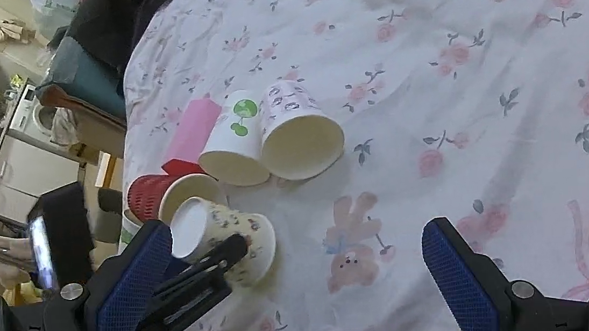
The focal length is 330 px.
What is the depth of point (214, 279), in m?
0.18
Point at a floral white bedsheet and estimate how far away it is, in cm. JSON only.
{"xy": [535, 87], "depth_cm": 18.6}
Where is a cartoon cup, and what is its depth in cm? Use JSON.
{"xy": [230, 155], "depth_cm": 29.9}
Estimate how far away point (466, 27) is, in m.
0.25
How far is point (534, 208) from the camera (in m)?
0.16
